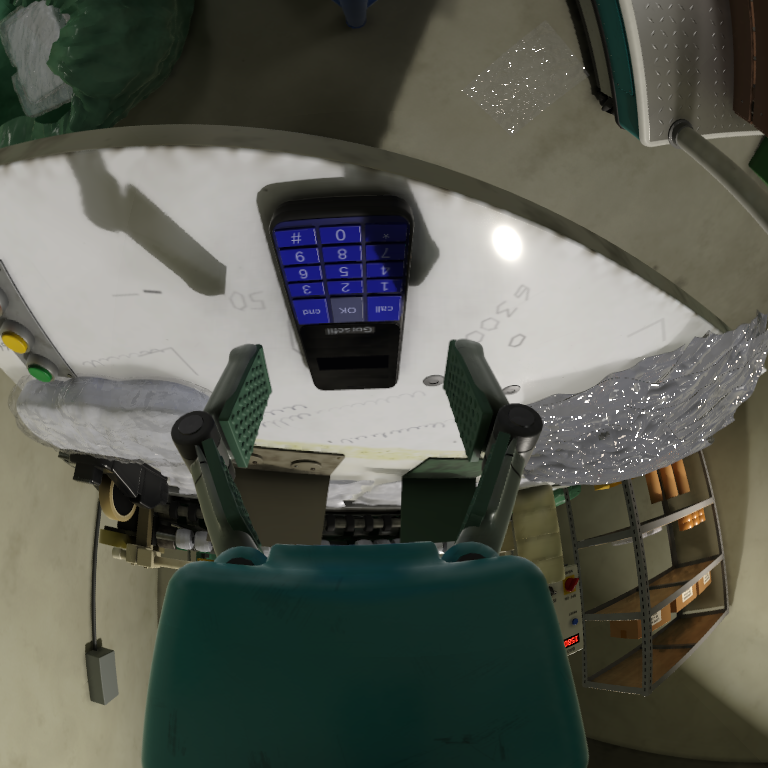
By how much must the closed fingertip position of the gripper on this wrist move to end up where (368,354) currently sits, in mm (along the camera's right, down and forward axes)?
(3, -12, 34)

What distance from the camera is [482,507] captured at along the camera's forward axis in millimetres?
76

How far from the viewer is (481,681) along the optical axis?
3.6 cm

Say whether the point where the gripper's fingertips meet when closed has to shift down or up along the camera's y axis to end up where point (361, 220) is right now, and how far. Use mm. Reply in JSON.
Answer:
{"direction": "up", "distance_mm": 49}

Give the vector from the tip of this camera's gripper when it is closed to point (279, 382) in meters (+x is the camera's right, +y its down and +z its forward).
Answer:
(-0.055, 0.002, 0.076)

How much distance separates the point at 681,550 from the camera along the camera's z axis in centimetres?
173.7

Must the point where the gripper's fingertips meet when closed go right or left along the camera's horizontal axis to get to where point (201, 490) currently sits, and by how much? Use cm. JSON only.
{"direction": "left", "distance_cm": 4.0}

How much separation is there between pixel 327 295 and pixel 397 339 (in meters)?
0.042

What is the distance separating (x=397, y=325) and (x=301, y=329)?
0.042 m

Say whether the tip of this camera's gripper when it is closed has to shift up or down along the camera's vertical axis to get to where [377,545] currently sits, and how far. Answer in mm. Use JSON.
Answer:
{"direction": "down", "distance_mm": 33}

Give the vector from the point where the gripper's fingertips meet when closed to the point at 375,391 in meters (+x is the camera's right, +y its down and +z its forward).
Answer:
(0.005, 0.008, 0.093)

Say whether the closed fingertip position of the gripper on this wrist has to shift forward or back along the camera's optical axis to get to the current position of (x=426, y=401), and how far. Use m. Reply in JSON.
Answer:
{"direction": "forward", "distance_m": 0.110}

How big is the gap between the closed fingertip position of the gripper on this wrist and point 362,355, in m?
0.036

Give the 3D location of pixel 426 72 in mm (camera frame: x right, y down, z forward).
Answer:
(93, -684, 545)

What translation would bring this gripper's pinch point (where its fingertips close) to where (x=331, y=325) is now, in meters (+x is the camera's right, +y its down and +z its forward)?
(-0.012, -0.023, 0.013)

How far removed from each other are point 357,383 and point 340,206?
11.0cm

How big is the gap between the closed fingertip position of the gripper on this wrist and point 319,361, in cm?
4.3

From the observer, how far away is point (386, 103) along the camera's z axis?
0.615m

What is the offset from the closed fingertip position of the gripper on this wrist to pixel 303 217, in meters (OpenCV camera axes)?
(-0.015, -0.050, -0.036)

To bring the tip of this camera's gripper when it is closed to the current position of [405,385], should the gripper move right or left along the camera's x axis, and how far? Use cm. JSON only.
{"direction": "right", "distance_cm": 2.5}
